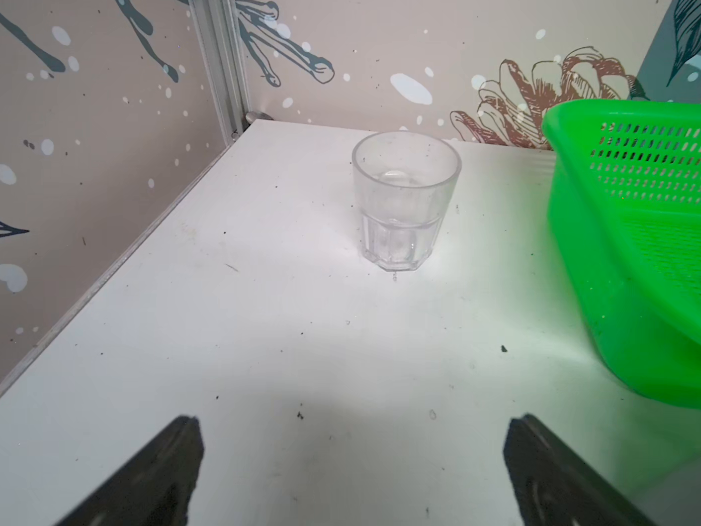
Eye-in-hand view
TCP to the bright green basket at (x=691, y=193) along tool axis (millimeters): 244
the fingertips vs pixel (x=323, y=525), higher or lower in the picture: higher
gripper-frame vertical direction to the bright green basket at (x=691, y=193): down
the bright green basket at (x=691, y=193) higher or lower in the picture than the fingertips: higher
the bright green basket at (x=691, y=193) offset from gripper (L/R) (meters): right 0.32
